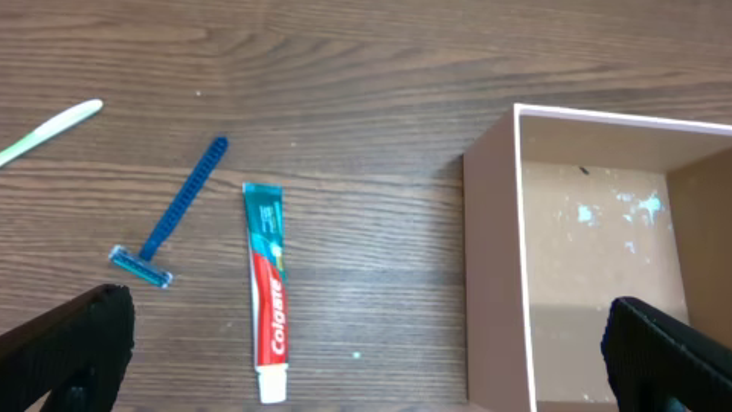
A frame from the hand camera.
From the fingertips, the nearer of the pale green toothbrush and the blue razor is the blue razor.
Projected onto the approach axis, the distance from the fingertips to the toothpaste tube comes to 23.5 cm.
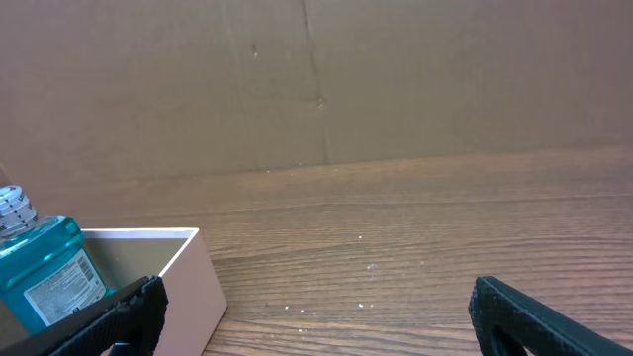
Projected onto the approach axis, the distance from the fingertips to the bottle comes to 14.3 cm.
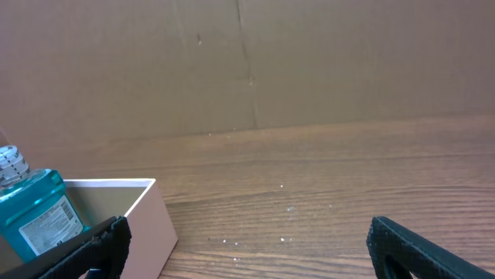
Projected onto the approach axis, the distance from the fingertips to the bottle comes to 14.3 cm.
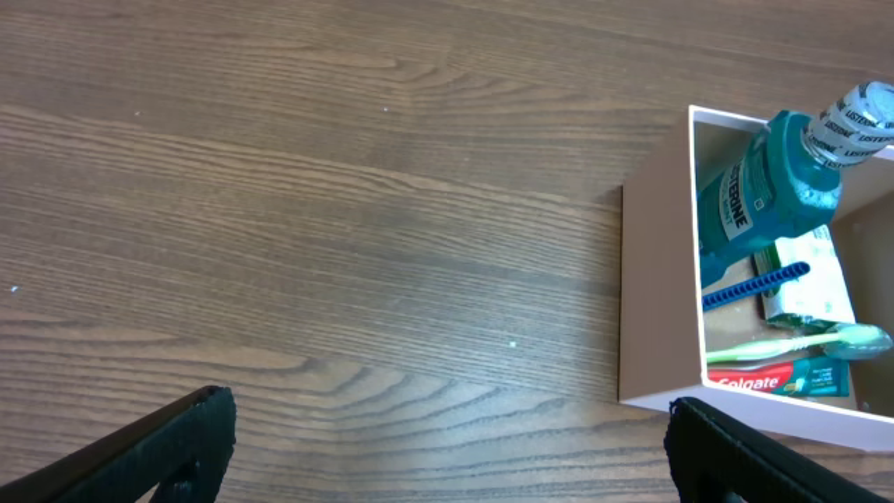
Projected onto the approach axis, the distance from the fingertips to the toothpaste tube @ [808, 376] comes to 18.5 cm.
